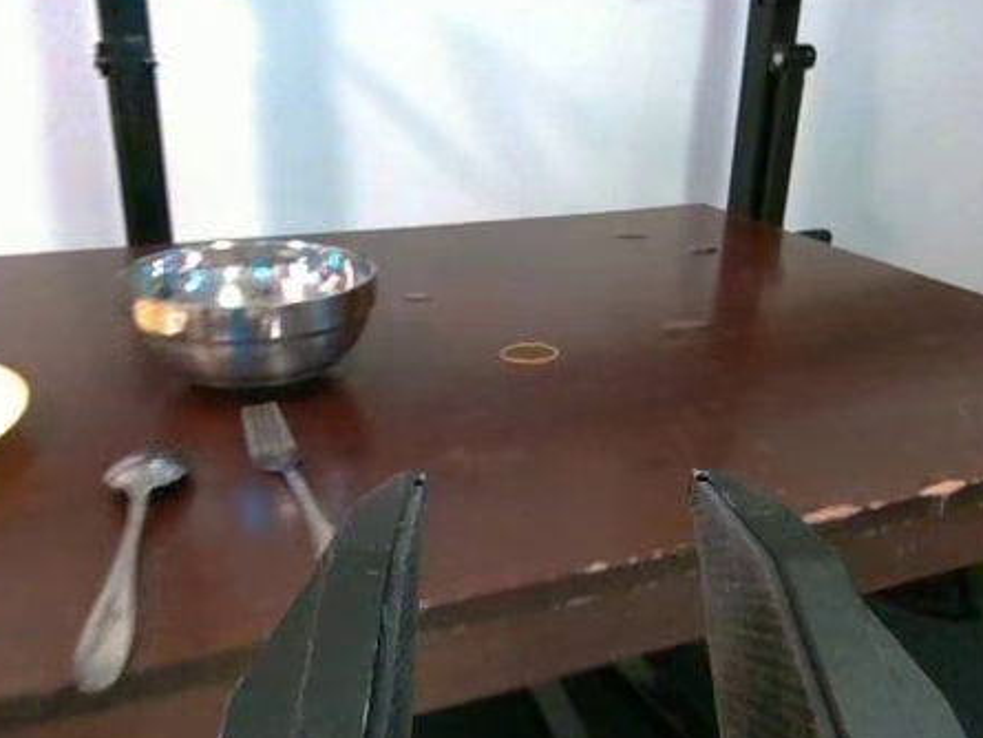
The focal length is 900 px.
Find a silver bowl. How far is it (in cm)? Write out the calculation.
Position in the image: (230, 310)
Edges: (133, 321), (372, 306)
Size in the image = sqrt((372 - 133)^2 + (321 - 306)^2) = 239 px
Actual size ≈ 13.6 cm
Depth = focal length * actual size / size in the image = 900 * 13.6 / 239 = 51.2 cm
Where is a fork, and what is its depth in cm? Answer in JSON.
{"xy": [270, 440], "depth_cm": 46.6}
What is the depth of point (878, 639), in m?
0.08
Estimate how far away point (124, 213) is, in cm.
95.4
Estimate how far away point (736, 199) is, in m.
1.23
